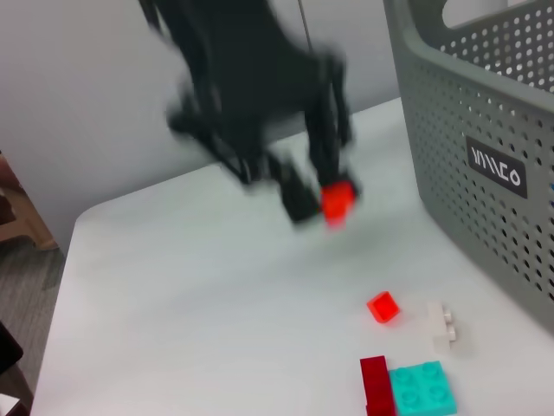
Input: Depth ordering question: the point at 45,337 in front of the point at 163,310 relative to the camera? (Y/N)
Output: N
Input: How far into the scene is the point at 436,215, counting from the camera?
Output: The distance between the lens and the point at 436,215 is 42.8 cm.
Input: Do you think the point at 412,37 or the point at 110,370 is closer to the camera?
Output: In this photo, of the point at 412,37 and the point at 110,370, the one closer to the camera is the point at 412,37.
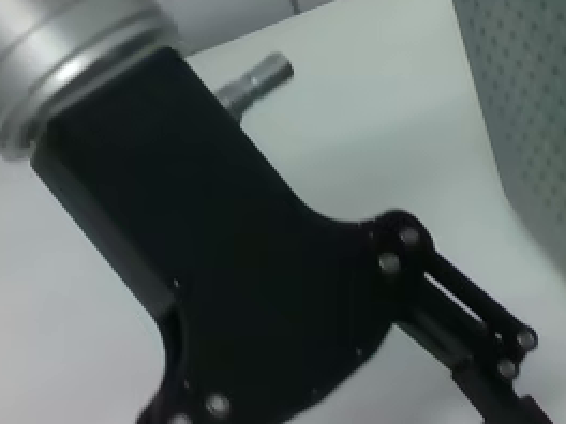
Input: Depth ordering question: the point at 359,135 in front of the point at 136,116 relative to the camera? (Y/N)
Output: N
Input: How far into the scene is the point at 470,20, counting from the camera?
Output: The distance between the lens and the point at 470,20 is 42.0 cm.
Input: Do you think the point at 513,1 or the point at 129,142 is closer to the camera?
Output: In this photo, of the point at 513,1 and the point at 129,142, the one closer to the camera is the point at 129,142.
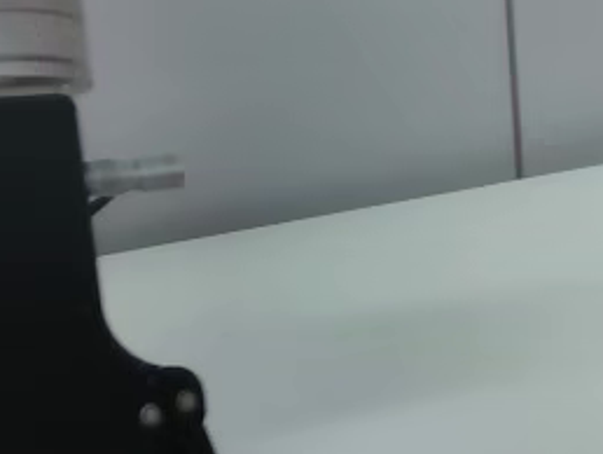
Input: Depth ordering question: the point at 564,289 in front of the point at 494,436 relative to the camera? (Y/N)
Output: N
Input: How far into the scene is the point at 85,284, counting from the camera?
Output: The distance between the lens and the point at 85,284 is 33.9 cm.
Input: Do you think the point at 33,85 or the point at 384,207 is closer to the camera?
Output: In this photo, of the point at 33,85 and the point at 384,207, the one closer to the camera is the point at 33,85.
